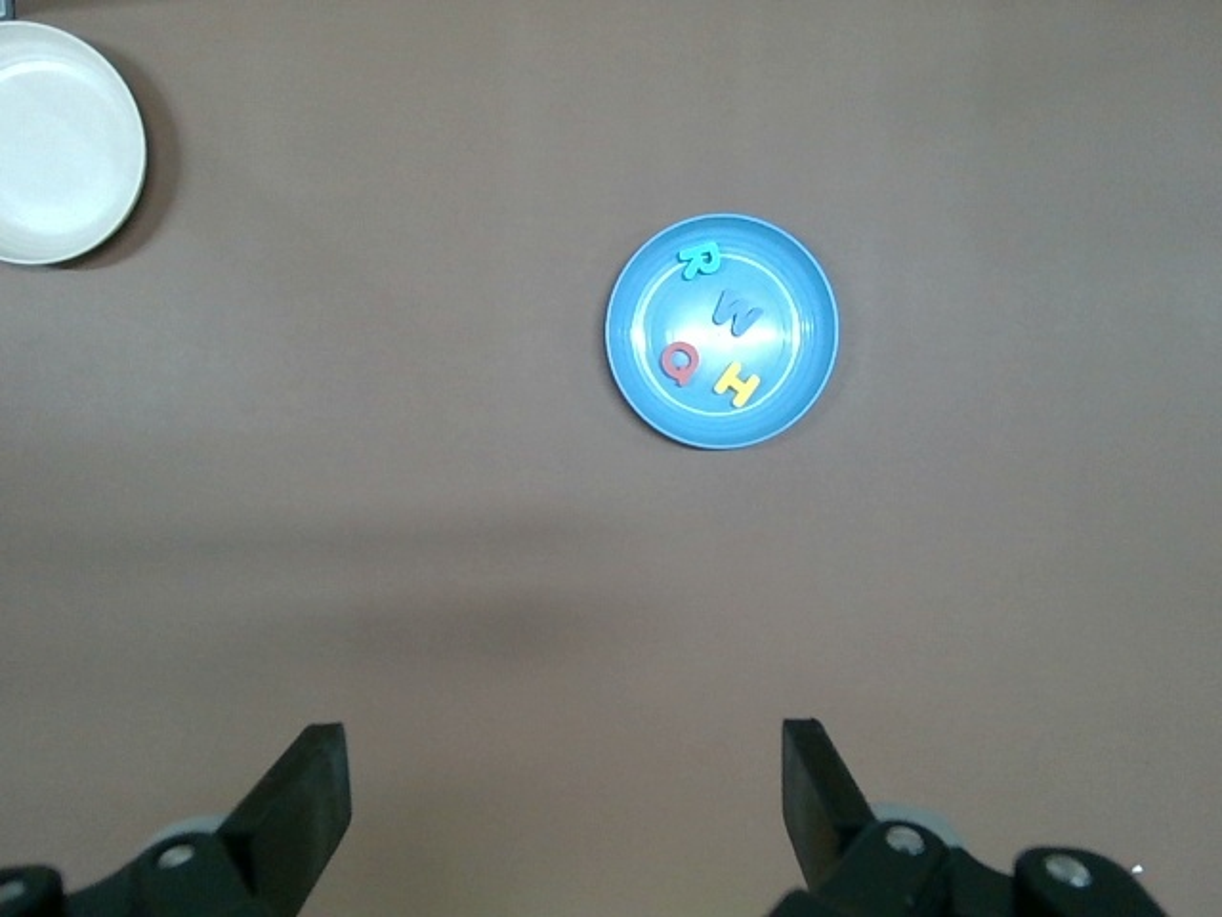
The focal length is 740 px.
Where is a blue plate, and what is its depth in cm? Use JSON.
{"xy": [722, 325], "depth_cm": 64.3}
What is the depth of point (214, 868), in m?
0.100
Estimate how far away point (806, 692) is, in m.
0.671
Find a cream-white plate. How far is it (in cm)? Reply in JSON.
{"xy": [73, 153], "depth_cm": 63.8}
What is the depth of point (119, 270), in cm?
65.0
